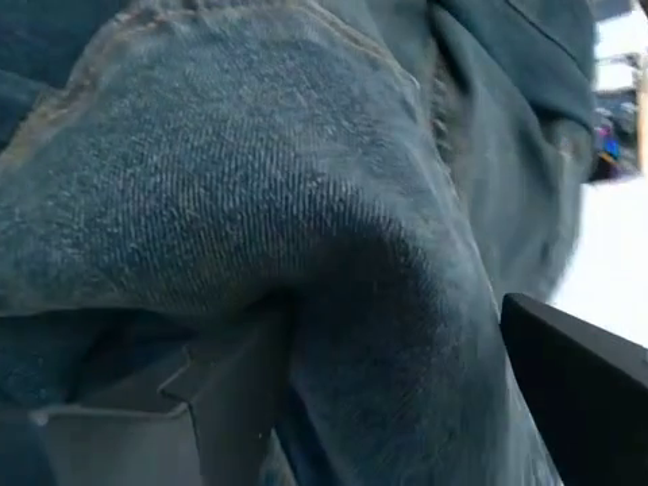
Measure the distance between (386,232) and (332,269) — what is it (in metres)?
0.014

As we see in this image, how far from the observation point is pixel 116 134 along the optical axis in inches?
3.35

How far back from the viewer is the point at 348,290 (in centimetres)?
9.0

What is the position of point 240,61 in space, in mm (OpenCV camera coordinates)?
(-15, -34, 83)

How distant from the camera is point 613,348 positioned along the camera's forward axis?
7.0 centimetres

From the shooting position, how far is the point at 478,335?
90 mm

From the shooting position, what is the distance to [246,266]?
0.283 feet

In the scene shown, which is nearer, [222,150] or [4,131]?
[222,150]

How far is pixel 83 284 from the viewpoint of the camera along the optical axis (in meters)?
0.086

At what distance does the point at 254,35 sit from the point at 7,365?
0.091 meters

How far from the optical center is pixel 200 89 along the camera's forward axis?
0.084m

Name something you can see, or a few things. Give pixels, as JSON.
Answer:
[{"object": "stitched hem", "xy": [365, 46]}]

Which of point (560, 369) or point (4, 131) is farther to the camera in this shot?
point (4, 131)

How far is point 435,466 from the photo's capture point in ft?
0.301

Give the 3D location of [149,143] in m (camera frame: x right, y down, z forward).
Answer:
(-0.033, -0.019, 0.085)

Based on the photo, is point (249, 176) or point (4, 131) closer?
point (249, 176)

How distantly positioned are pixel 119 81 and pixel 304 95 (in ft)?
0.116

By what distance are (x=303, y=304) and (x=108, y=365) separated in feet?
0.175
